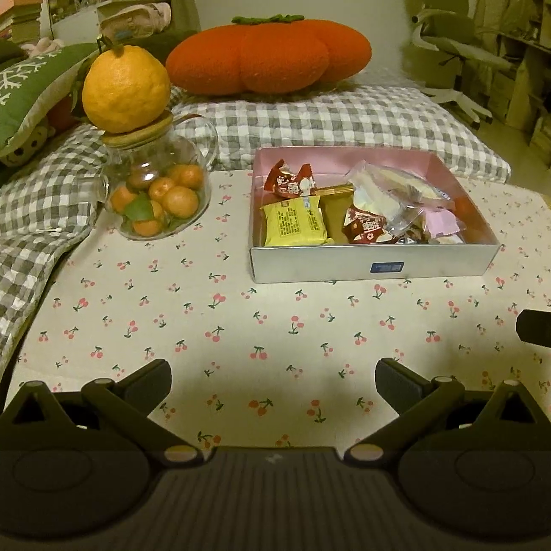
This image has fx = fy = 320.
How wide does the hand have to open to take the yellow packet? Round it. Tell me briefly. Just about 0.05 m.
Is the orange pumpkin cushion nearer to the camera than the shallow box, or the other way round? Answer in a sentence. That's the shallow box.
